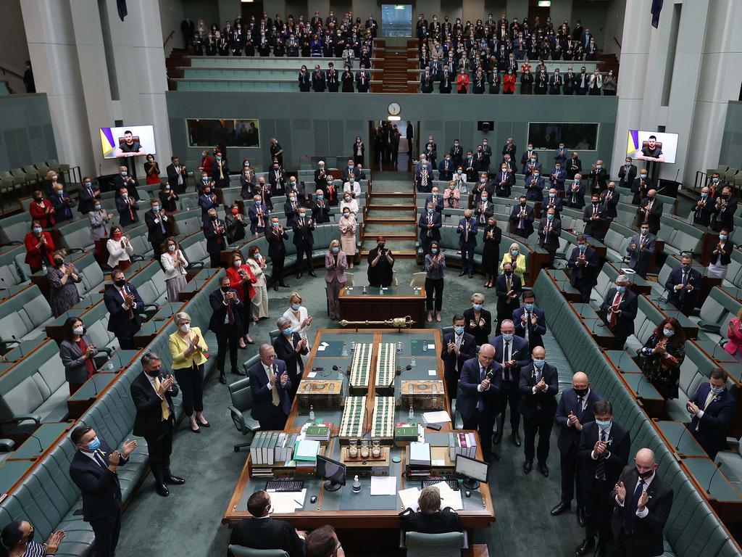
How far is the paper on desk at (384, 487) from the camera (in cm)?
633.6
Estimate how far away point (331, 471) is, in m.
6.254
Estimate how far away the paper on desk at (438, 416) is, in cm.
756.6
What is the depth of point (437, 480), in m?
6.387
